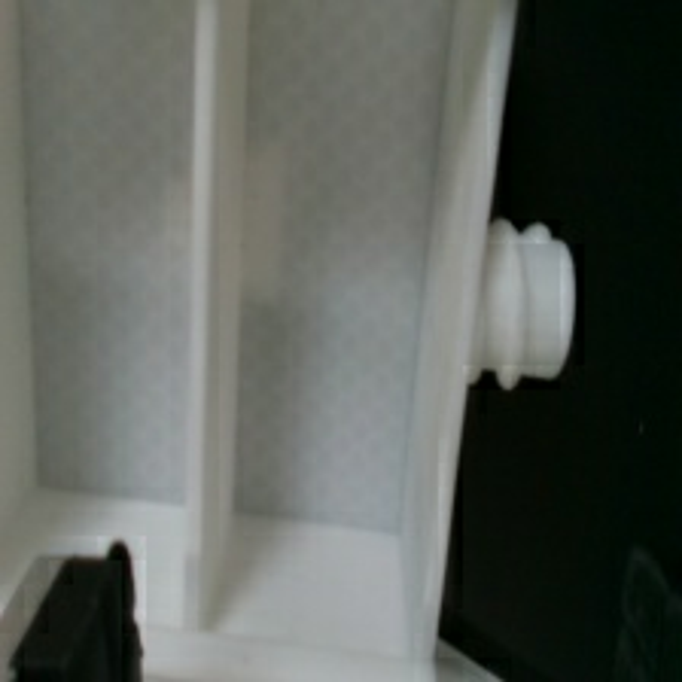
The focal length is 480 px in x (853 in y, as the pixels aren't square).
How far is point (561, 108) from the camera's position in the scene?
0.145 meters

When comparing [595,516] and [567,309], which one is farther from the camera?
[595,516]

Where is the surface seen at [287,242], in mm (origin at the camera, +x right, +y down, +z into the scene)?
(-18, -16, 148)

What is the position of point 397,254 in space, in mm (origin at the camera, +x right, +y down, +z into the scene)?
(16, -14, 149)

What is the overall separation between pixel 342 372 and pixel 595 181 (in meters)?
0.085

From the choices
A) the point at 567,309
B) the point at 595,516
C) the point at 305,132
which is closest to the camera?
the point at 567,309

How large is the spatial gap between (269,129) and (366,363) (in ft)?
0.167

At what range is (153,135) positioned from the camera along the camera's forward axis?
0.141 metres

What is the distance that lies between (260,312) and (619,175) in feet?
0.374

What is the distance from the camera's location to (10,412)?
0.152 meters

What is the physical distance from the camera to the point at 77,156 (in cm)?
14.2

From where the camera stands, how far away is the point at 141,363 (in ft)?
0.504

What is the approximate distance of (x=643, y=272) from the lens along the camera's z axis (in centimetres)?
15.4

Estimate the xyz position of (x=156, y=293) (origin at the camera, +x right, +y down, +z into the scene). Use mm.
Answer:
(-59, -7, 150)

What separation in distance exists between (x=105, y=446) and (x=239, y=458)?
0.143ft

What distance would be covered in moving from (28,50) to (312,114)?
81 mm

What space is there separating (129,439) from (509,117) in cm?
13.4

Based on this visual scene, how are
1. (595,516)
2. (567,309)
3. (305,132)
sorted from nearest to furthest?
(567,309) → (305,132) → (595,516)

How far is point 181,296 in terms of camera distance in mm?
150

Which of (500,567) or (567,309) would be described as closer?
(567,309)

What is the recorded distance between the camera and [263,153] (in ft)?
0.469

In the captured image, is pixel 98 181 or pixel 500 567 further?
pixel 500 567

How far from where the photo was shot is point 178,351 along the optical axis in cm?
15.3
